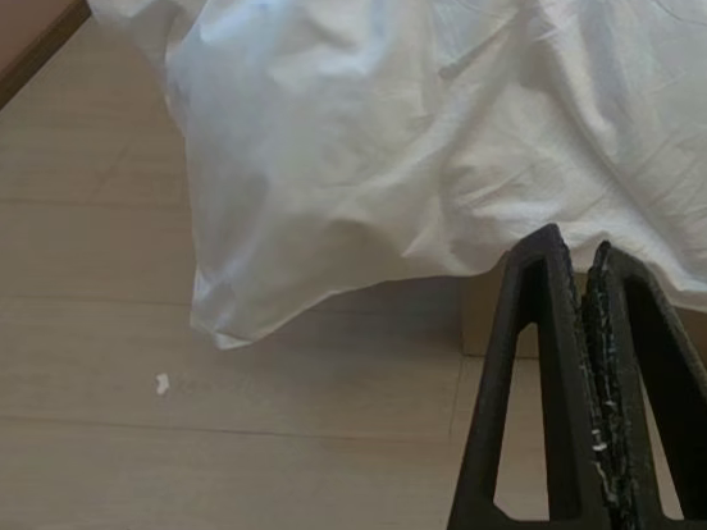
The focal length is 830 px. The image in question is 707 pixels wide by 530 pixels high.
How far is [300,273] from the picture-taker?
2.521 ft

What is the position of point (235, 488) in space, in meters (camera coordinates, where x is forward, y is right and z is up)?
(0.932, -0.123, -0.242)

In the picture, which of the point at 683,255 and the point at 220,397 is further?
the point at 220,397

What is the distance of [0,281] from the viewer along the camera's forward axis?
1249 mm

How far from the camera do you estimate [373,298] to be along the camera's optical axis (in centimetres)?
111.1

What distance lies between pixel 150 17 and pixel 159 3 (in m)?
0.02

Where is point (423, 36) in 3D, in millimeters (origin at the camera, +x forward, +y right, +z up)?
(648, 55, 174)

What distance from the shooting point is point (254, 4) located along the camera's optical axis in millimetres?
685

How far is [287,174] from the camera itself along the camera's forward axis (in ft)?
2.30

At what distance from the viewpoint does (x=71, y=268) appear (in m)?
1.25

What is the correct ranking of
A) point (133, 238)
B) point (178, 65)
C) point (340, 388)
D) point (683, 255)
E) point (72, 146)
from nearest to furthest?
1. point (683, 255)
2. point (178, 65)
3. point (340, 388)
4. point (133, 238)
5. point (72, 146)

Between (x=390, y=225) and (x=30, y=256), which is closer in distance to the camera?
(x=390, y=225)

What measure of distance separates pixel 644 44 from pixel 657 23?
0.02 meters

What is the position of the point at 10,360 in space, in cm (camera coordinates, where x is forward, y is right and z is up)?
(112.7, -41.1, -12.0)

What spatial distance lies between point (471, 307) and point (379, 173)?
310 millimetres

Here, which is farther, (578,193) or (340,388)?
(340,388)

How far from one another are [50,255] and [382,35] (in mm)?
776

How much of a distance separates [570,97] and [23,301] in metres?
0.85

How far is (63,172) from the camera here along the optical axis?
1429 millimetres

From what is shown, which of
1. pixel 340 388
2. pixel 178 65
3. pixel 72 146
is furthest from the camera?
pixel 72 146

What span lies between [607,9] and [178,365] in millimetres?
698

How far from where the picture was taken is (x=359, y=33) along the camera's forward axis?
65.7 centimetres

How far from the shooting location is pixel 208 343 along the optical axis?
43.41 inches
